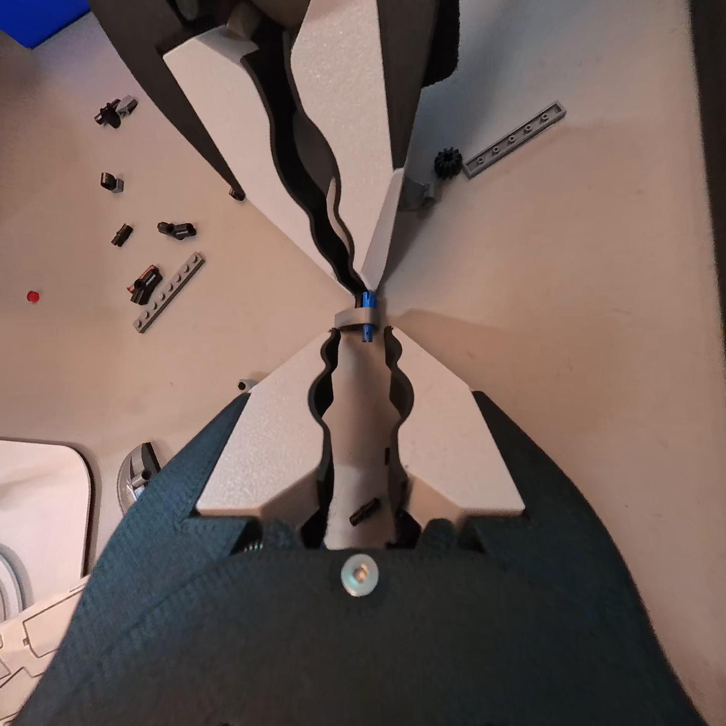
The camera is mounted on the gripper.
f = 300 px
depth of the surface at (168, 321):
19 centimetres
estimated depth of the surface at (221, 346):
18 centimetres
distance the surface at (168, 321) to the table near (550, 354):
22 centimetres
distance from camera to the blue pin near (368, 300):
15 centimetres
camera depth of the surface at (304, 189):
12 centimetres
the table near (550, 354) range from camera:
13 centimetres
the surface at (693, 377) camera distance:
12 centimetres
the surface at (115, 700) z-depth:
4 centimetres
